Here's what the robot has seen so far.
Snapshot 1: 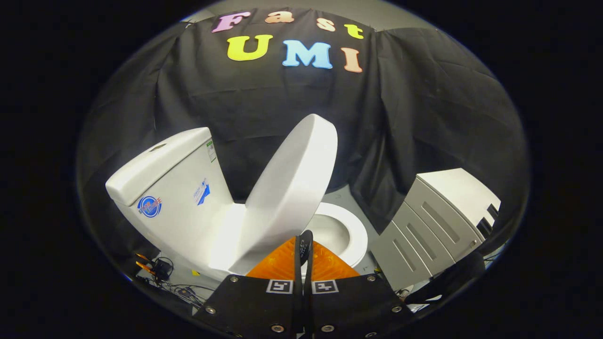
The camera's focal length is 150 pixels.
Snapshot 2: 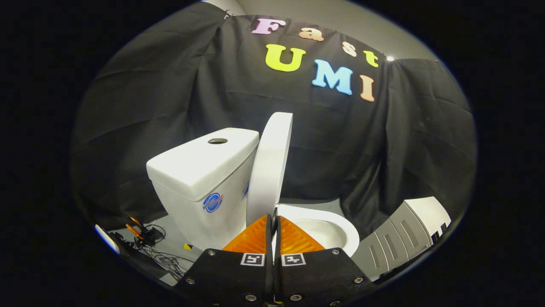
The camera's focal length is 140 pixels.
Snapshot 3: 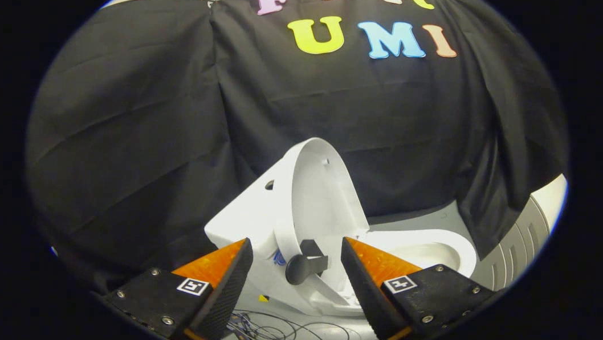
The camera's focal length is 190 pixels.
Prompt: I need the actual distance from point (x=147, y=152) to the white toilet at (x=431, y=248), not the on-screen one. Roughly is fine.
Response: 113 cm

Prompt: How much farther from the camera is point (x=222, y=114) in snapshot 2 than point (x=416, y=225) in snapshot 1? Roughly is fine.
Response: 56 cm

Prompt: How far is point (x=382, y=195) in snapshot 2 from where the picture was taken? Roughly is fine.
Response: 94 cm

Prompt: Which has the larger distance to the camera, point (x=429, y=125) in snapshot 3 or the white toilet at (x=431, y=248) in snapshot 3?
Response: Point (x=429, y=125) in snapshot 3

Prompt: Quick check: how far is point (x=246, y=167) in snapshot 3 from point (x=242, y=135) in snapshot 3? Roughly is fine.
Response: 24 cm

